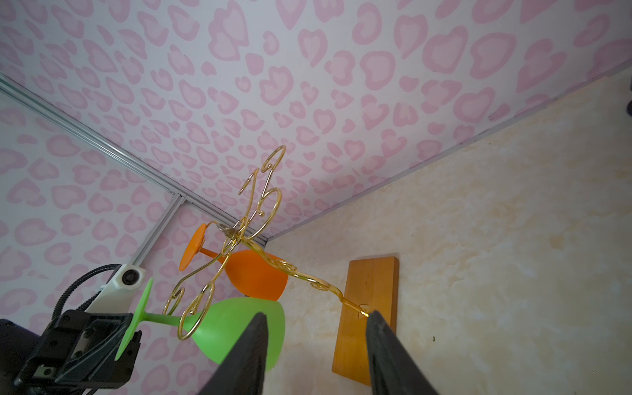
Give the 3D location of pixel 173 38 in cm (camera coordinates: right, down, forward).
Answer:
(-31.2, -33.4, 49.2)

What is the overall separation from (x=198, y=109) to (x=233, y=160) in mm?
168

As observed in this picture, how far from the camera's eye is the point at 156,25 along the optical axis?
1.573 feet

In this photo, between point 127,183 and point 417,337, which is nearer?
point 417,337

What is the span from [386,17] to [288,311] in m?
0.686

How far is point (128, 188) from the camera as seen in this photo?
0.773 m

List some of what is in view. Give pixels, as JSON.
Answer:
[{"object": "rack", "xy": [260, 205]}]

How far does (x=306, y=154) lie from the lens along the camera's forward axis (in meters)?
0.644

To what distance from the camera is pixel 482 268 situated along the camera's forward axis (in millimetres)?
351

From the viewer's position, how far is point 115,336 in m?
0.250

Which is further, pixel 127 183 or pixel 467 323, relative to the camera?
pixel 127 183

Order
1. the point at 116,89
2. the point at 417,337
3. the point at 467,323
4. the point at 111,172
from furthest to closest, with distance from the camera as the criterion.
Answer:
the point at 111,172
the point at 116,89
the point at 417,337
the point at 467,323

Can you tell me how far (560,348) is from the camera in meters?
0.255

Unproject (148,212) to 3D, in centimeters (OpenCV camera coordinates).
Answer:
(-59.4, 4.6, 79.1)

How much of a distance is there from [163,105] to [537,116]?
2.861 feet

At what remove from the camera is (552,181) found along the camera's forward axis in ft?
1.124

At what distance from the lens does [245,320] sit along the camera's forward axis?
0.280m

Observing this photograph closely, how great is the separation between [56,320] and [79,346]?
0.044m
